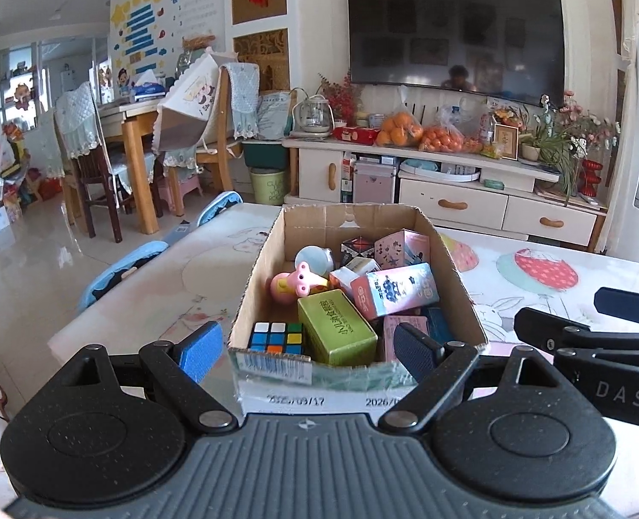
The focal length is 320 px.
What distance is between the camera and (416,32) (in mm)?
1199

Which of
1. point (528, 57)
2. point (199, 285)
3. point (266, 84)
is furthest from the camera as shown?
point (266, 84)

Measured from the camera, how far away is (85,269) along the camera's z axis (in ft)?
4.04

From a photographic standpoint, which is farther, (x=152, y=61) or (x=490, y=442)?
(x=152, y=61)

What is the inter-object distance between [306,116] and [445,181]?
2.477 ft

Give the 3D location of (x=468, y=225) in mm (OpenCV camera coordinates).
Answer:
(690, -154, 1343)

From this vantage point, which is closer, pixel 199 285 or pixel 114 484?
pixel 114 484

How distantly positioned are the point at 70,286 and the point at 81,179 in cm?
51.4

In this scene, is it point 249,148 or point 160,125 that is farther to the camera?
point 249,148

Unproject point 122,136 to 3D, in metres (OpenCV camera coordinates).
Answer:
(-0.910, -0.566, 1.181)

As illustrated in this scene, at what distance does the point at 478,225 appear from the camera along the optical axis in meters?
1.32

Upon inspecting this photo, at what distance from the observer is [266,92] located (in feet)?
5.28

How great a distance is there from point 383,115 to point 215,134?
0.82m

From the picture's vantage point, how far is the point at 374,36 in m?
1.28

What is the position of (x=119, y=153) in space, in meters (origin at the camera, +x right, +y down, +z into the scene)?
(-1.018, -0.536, 1.310)

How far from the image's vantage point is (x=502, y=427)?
0.05 m

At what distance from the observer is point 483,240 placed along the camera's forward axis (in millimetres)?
554

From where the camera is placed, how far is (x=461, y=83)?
4.118 ft

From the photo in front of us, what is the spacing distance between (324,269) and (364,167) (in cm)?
110.1

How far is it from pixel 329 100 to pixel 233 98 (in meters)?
0.49

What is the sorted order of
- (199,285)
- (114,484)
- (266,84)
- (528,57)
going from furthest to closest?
(266,84)
(528,57)
(199,285)
(114,484)

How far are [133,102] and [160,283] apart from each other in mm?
1178

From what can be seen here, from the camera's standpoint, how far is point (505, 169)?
1.17 m
